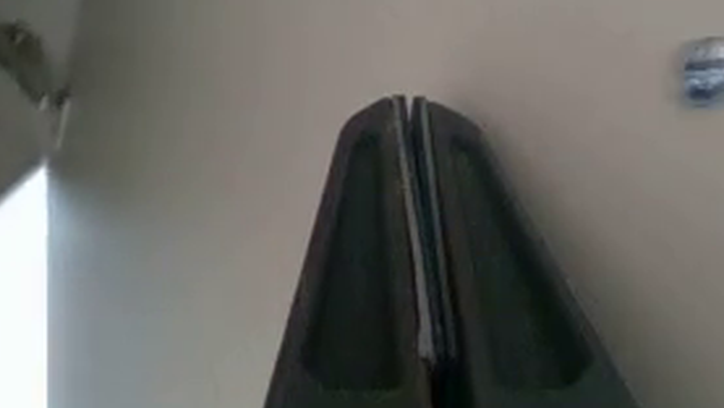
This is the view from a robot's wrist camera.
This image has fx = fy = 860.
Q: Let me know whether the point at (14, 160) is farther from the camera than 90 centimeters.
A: No
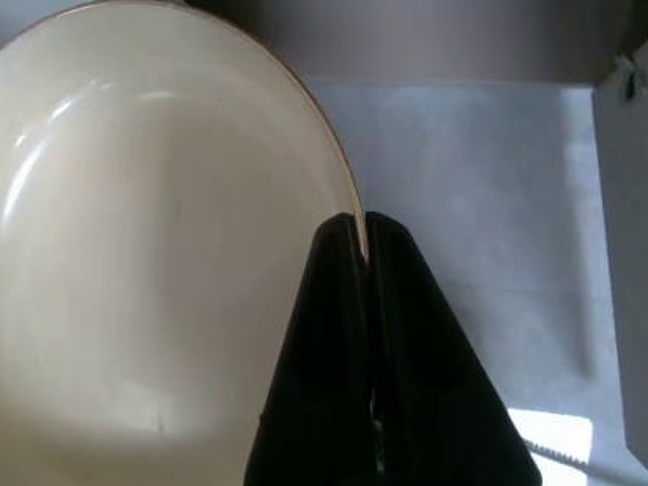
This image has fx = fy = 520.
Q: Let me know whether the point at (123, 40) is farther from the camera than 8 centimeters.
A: Yes
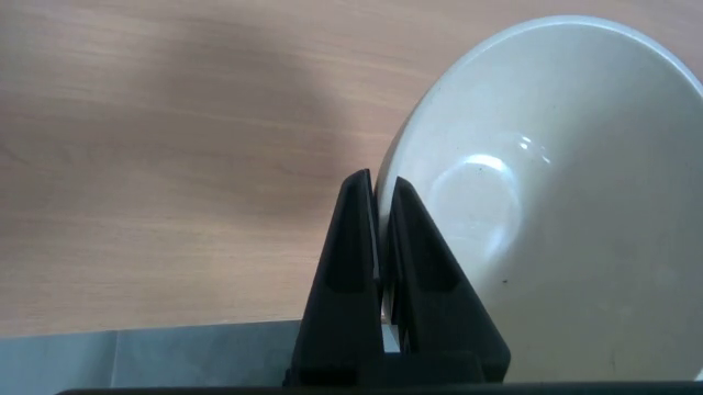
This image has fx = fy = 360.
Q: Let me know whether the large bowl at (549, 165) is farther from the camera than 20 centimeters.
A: No
